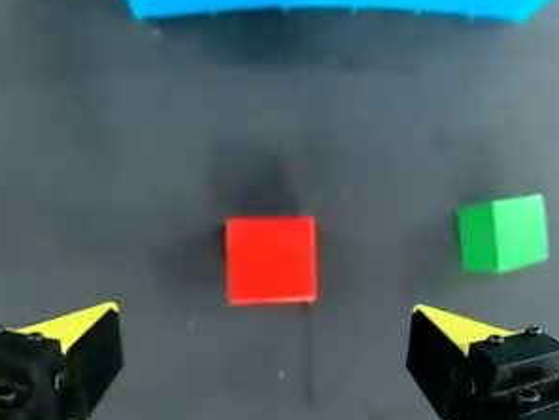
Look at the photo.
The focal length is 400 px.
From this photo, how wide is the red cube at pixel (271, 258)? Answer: Maybe 3.2 centimeters.
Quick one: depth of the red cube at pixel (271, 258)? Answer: Maybe 13.4 centimeters.
